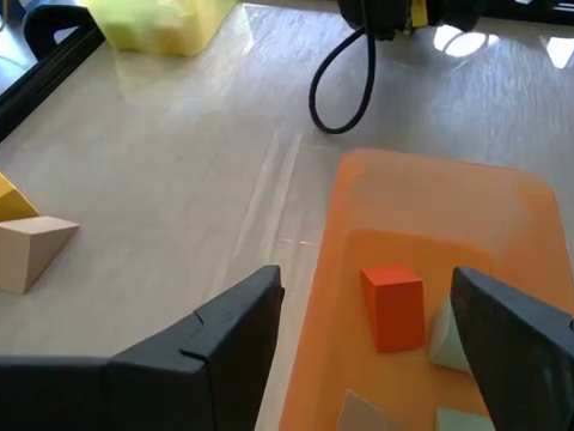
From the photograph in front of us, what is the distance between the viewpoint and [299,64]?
0.42 metres

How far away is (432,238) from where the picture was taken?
273 millimetres

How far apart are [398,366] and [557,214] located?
4.85 inches

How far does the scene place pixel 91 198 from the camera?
31.4cm

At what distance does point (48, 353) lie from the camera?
24.0 cm

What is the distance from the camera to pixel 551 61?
40.7 cm

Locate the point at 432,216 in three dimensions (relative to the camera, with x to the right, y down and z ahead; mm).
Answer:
(103, 0, 267)

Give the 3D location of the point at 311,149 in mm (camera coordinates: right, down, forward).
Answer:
(22, -58, 337)

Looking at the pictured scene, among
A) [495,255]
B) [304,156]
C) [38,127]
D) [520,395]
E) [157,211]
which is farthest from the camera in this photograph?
[38,127]

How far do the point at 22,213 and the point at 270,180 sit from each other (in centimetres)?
17.9

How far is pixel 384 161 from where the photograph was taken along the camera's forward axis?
0.24 meters

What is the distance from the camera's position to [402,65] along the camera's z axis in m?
0.41

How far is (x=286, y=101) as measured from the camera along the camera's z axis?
38.0cm

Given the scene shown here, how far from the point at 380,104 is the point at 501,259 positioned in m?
0.19

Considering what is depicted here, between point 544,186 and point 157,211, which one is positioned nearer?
point 544,186

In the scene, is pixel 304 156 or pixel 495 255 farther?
pixel 304 156

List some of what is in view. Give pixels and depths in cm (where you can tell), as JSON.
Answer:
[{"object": "red cuboid", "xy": [395, 307], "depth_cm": 21.9}, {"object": "pale green block", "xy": [450, 339]}]
